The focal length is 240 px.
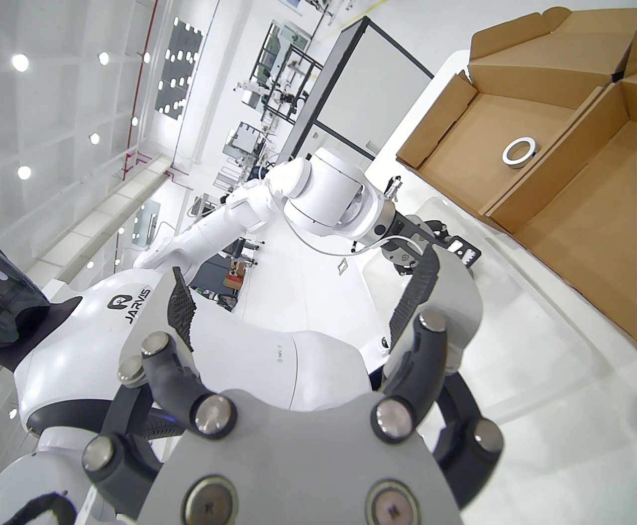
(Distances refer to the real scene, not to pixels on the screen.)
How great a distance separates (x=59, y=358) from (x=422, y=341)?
47.3cm

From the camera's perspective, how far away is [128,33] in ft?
13.62

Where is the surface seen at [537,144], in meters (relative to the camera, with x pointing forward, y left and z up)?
(0.346, -0.375, 0.176)

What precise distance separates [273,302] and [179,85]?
534.6cm

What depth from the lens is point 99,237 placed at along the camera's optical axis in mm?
4731

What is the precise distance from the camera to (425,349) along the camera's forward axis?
6.7 centimetres

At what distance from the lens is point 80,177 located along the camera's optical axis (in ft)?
15.17

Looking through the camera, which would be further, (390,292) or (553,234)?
(390,292)

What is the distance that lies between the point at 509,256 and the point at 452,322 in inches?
14.57

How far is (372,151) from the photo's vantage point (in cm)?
98.2

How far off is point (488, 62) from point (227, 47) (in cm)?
620.4

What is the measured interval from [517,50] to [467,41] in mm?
1849

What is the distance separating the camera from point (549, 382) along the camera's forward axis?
0.25 metres

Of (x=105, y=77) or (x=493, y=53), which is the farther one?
(x=105, y=77)

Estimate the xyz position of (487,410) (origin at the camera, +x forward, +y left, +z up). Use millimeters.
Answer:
(293, -244, -207)

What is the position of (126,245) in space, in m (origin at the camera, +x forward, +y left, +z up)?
(5.990, 4.487, 0.234)

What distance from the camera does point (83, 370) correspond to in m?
0.32

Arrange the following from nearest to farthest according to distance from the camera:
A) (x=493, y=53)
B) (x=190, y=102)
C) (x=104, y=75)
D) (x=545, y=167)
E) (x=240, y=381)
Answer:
(x=545, y=167)
(x=240, y=381)
(x=493, y=53)
(x=104, y=75)
(x=190, y=102)

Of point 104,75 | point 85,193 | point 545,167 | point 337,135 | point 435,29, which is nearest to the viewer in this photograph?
point 545,167

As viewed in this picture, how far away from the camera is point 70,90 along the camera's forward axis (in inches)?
143.83

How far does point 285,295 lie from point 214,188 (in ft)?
13.57

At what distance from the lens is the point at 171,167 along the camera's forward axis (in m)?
6.12

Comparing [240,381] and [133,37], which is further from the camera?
[133,37]
